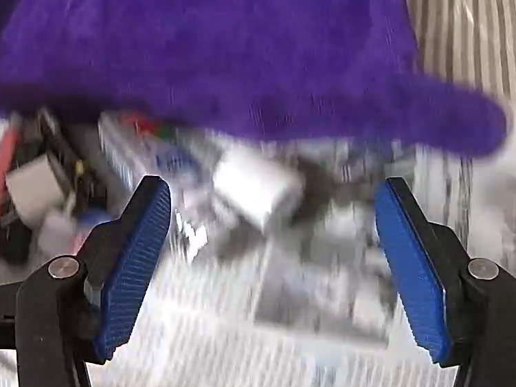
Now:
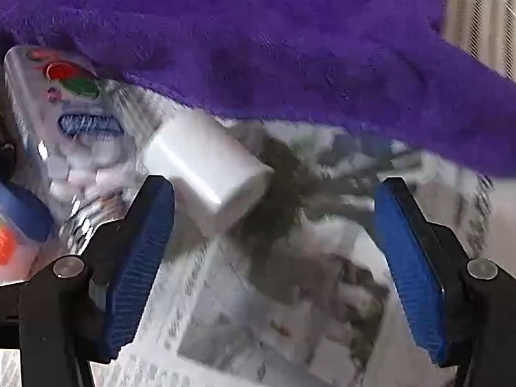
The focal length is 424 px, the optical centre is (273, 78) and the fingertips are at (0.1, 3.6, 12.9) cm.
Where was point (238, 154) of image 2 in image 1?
[279, 170]
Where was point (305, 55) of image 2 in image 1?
[318, 95]
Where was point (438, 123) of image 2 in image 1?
[423, 130]
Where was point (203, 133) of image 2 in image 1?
[250, 157]
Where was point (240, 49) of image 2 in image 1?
[269, 96]
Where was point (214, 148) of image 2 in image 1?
[259, 167]
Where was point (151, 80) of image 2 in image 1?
[207, 124]
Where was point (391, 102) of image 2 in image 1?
[386, 119]
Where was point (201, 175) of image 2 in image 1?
[253, 189]
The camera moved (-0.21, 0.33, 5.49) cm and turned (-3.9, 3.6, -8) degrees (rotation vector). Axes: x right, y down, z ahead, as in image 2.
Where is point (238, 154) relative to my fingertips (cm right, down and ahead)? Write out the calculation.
Same point in image 1: (279, 170)
Lens distortion: too large to triangulate
Depth ≈ 12.3 cm
Right of the camera = (x − centre x) × depth / focal length = (238 − 273) × 12.3 / 424 = -1.0 cm
Down from the camera = (y − centre y) × depth / focal length = (154 − 78) × 12.3 / 424 = 2.2 cm
Offset = (right, down, depth) − fingertips = (-1.0, 2.2, 12.3) − (0.1, 3.6, 12.9) = (-1.1, -1.4, -0.6) cm
Would closing now pinch that exact spot? maybe
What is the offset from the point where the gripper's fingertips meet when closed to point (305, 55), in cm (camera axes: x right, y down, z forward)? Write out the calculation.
Same point in image 1: (318, 95)
Lens distortion: too large to triangulate
Depth ≈ 12.4 cm
Right of the camera = (x − centre x) × depth / focal length = (305 − 273) × 12.4 / 424 = 0.9 cm
Down from the camera = (y − centre y) × depth / focal length = (55 − 78) × 12.4 / 424 = -0.7 cm
Offset = (right, down, depth) − fingertips = (0.9, -0.7, 12.4) − (0.1, 3.6, 12.9) = (0.8, -4.3, -0.5) cm
Would closing now pinch that exact spot? no
